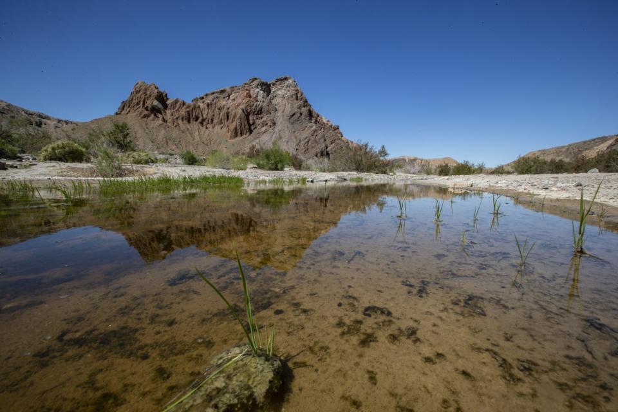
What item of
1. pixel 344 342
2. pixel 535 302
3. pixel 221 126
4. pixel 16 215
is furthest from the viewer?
pixel 221 126

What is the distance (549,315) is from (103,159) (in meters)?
14.4

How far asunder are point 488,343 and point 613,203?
22.1 ft

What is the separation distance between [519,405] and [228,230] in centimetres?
283

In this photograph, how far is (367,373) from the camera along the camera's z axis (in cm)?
95

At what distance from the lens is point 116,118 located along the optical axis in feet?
195

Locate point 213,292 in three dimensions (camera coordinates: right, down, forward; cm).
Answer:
(-60, 54, 156)

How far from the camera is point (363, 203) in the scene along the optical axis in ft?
18.1

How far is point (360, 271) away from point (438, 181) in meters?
17.0

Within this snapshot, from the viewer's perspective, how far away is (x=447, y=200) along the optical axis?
20.7ft

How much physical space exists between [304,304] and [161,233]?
2187mm

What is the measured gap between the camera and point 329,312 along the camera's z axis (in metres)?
1.33

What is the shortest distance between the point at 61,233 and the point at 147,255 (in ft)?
5.13

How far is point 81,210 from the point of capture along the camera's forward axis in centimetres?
430

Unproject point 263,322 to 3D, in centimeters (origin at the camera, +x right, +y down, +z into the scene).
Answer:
(-23, 59, 127)

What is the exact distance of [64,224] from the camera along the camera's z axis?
3207 millimetres

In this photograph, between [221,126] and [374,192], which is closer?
[374,192]

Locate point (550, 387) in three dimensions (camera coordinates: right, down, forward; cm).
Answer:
(84, 63, 87)

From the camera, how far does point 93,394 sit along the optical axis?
849 millimetres

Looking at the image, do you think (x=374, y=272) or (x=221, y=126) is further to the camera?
(x=221, y=126)

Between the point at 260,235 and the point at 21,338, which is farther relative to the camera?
the point at 260,235

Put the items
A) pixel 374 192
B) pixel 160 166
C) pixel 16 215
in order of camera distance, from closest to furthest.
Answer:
pixel 16 215 → pixel 374 192 → pixel 160 166

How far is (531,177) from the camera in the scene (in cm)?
1255
